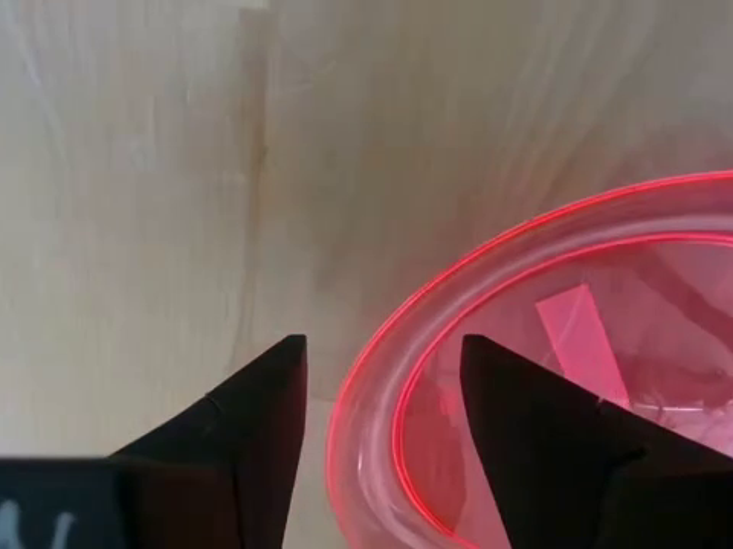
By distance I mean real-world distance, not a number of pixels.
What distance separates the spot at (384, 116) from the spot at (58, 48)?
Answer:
That's roughly 2.5 in.
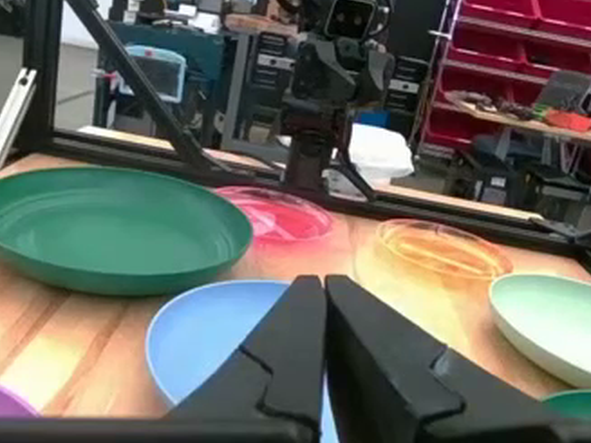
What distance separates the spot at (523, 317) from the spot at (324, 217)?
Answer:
That's roughly 9.5 in.
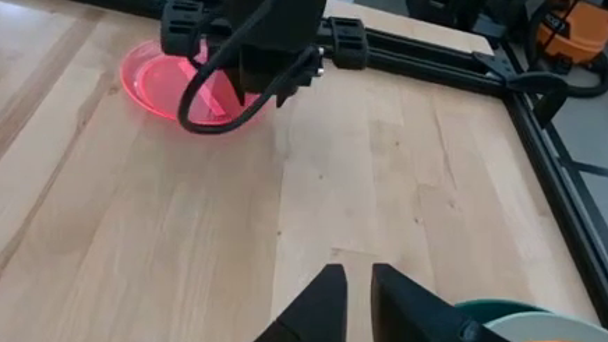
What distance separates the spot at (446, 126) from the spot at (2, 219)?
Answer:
That's roughly 18.4 in.
